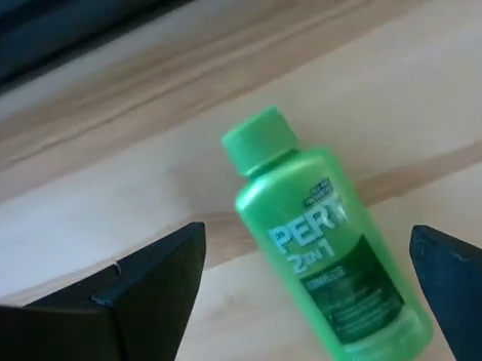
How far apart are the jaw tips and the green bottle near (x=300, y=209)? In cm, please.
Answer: About 1.5 cm
